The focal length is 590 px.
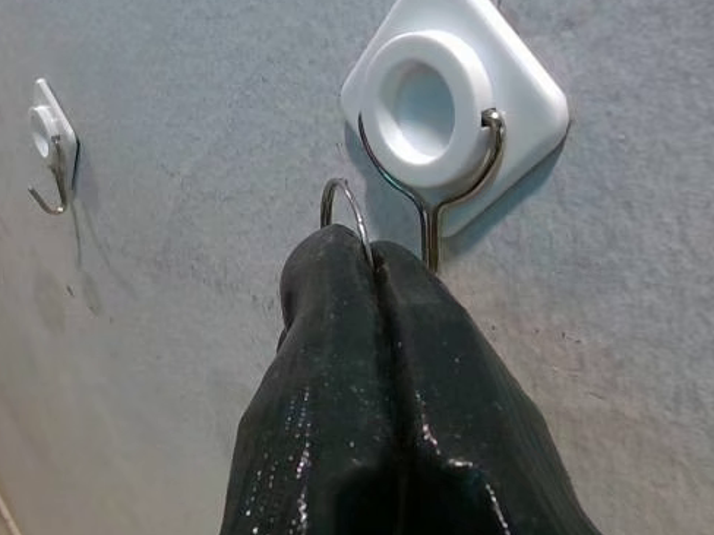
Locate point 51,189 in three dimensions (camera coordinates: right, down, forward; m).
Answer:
(-0.170, -0.044, 0.325)

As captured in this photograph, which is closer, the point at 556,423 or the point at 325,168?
the point at 556,423

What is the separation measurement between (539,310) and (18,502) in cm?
110.6

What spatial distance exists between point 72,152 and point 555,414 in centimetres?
25.2

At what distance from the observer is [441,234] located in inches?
5.25

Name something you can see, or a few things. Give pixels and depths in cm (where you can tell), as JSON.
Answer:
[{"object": "thin metal ring", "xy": [347, 208]}, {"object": "hook", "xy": [452, 108], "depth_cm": 11.5}]

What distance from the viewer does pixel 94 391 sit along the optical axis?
0.41 m

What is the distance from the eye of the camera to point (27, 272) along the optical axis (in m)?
0.44

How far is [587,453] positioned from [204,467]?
0.717 feet

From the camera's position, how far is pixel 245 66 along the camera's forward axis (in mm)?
168

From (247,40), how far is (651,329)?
124 mm

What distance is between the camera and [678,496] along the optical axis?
115mm

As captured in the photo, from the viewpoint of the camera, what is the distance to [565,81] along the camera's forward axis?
104 millimetres

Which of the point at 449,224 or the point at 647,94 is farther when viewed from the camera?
the point at 449,224

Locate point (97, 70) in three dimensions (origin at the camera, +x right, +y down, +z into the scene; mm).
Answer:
(-107, -81, 239)

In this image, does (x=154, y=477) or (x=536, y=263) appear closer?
(x=536, y=263)

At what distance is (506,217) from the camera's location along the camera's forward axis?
12.1 centimetres

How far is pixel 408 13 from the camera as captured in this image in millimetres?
117
